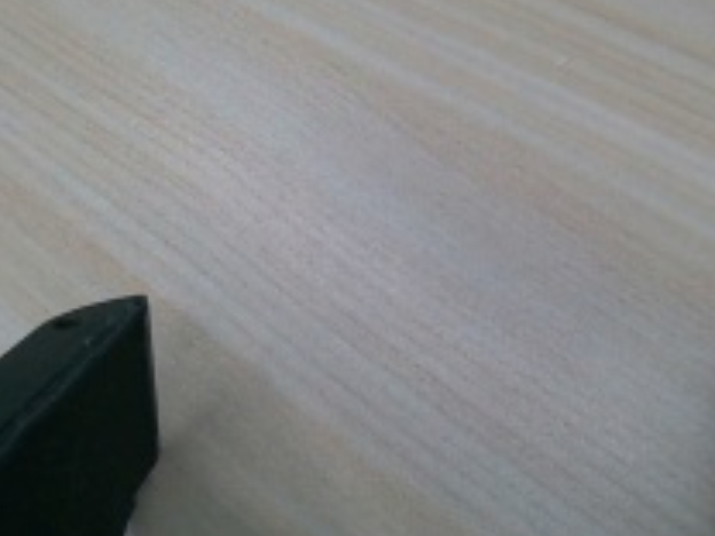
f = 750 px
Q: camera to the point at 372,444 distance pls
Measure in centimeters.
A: 10.3 cm
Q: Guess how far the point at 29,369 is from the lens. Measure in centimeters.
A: 6.9 cm
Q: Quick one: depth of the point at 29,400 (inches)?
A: 2.5 in
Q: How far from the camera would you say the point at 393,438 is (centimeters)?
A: 10.3 cm
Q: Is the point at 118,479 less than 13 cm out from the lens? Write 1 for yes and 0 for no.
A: 1
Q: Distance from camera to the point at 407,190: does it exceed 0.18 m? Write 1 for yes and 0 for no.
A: 0
